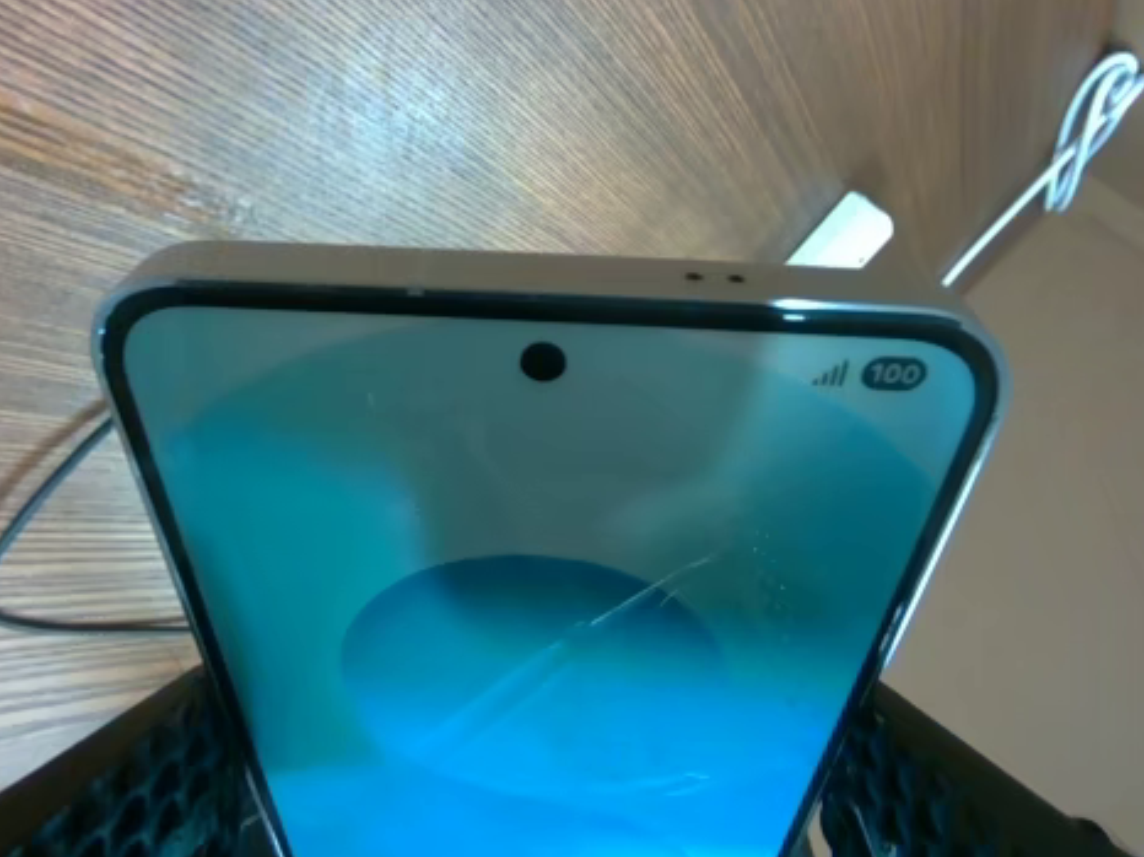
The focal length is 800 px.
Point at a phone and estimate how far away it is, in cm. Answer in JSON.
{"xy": [556, 487], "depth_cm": 7.0}
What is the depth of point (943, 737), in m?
0.074
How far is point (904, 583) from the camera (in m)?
0.074
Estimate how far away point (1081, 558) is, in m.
0.750
